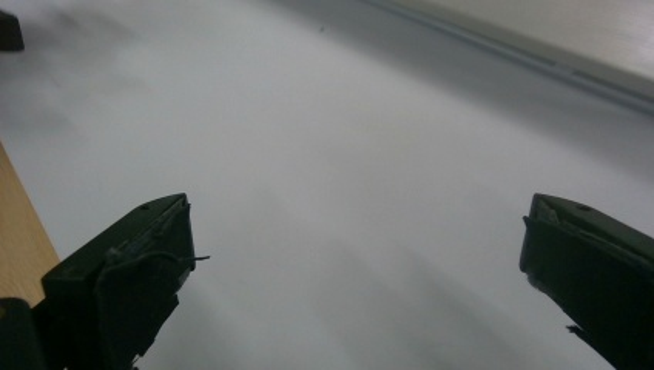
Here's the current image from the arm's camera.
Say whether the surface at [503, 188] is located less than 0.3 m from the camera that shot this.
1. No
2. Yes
2. Yes
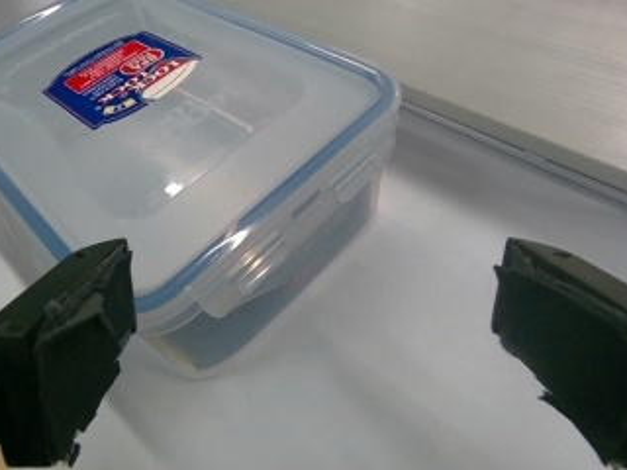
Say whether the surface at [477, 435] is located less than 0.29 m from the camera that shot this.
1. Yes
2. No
1. Yes
